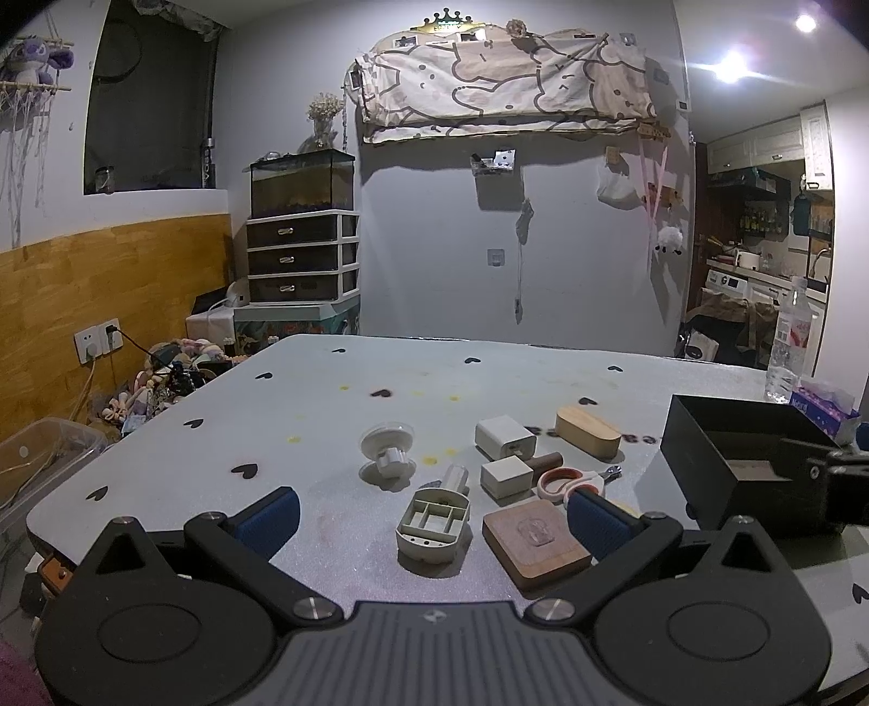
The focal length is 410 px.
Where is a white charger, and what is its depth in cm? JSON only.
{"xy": [499, 437], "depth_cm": 40.4}
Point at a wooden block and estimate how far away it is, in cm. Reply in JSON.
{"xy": [529, 537], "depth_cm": 28.5}
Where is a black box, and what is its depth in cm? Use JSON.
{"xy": [737, 456], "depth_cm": 38.6}
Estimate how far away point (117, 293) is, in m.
0.89
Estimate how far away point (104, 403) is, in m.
0.87
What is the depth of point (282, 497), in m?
0.12
